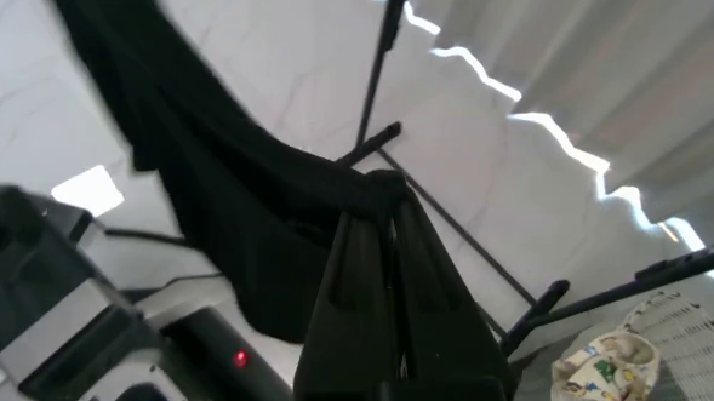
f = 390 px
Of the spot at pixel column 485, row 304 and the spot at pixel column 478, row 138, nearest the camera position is the spot at pixel column 485, row 304.
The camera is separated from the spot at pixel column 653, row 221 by 1.27 m.
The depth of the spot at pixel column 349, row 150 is 1.30 m.
